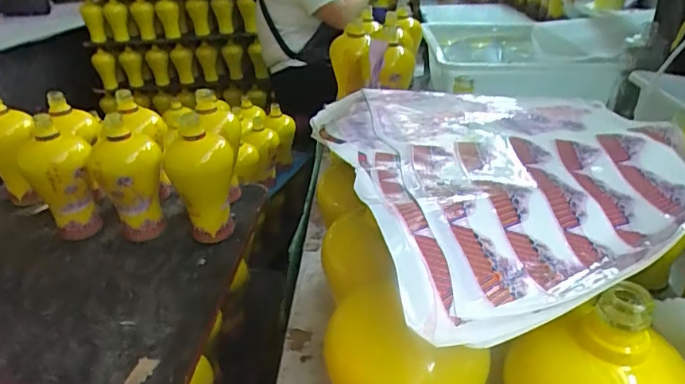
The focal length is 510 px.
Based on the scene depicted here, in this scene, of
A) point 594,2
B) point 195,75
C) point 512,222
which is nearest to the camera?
point 512,222

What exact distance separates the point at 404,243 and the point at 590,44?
2.749 ft

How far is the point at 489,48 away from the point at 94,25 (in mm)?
1428

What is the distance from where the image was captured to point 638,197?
38.3cm

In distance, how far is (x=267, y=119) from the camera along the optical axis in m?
1.38

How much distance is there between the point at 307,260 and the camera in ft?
2.22

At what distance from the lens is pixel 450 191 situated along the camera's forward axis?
38.7 centimetres

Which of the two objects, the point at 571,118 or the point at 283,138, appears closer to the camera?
the point at 571,118

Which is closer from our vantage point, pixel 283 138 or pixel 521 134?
pixel 521 134

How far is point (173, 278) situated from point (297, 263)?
194mm

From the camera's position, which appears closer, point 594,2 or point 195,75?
point 594,2

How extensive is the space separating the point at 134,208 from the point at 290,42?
60.3cm

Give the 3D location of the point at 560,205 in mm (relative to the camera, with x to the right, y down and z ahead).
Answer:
(156, 10, 363)

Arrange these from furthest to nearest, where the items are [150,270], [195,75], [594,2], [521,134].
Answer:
[195,75]
[594,2]
[150,270]
[521,134]

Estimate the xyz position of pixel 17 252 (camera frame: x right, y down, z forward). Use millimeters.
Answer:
(-543, 101, 846)

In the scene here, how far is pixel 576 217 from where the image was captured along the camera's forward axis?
0.35m

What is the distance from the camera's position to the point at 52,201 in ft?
2.59

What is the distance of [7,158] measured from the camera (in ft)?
2.93

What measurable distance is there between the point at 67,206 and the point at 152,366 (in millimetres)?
341

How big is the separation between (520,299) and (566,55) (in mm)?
800

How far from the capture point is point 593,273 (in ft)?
0.97

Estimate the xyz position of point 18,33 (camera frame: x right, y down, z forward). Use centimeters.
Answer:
(-81.2, -39.8, 127.0)

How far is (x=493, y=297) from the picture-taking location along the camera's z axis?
0.978 feet
